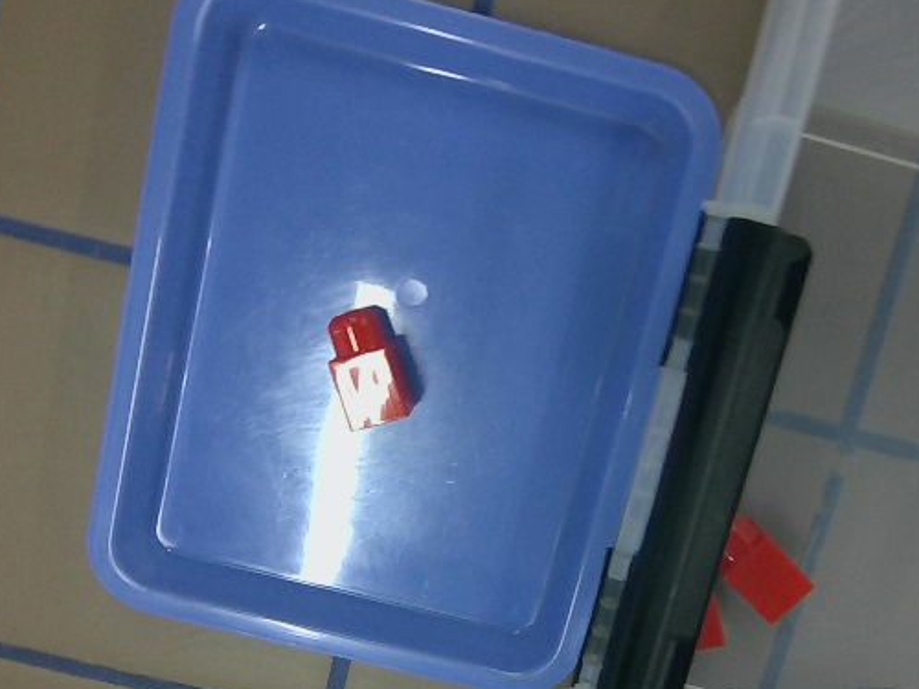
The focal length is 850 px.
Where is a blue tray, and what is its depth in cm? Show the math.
Location: (225, 184)
Opposite edges: (307, 648), (466, 13)
Size in the image = √((466 - 307)² + (648 - 13)²) = 655 px
Actual size ≈ 32.5 cm
Depth = focal length · actual size / size in the image = 850 · 32.5 / 655 = 42.2 cm
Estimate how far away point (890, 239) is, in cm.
44.0
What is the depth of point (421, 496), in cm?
46.3
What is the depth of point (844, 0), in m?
0.265
